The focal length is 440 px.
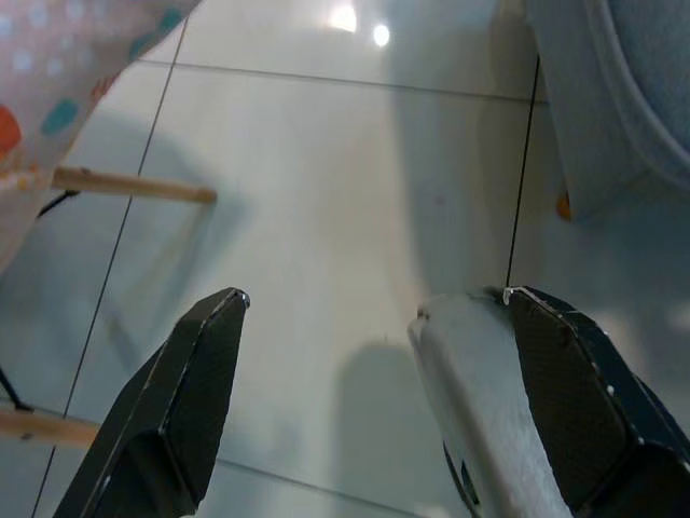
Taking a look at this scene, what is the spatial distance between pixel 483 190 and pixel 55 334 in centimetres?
73.8

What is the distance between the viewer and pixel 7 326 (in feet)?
2.513

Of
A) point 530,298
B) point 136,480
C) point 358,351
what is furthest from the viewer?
point 358,351

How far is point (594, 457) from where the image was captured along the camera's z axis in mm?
73

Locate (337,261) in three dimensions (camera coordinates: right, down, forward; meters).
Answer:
(-0.016, 0.012, 0.628)

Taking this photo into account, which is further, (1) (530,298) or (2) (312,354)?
(2) (312,354)

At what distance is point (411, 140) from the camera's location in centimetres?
64.9

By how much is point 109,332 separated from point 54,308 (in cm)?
14.2

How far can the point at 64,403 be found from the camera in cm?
69.5

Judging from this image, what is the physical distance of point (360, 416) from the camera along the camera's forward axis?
58.6 cm

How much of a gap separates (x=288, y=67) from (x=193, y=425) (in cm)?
73.0

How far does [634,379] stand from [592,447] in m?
0.014

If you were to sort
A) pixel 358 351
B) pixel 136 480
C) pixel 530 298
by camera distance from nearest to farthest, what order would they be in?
1. pixel 136 480
2. pixel 530 298
3. pixel 358 351

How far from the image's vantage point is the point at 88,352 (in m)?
0.698

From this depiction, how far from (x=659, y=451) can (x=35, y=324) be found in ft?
3.008

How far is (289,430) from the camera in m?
0.597

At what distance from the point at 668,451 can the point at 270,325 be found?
593 mm

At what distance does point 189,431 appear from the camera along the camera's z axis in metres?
0.074

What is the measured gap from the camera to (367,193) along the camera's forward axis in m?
0.638

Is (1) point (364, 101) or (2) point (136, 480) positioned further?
(1) point (364, 101)

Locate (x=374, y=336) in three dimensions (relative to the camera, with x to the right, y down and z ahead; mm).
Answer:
(35, 114, 603)

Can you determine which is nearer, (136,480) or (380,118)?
(136,480)

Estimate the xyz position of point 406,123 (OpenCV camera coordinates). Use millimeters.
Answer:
(87, -195, 658)
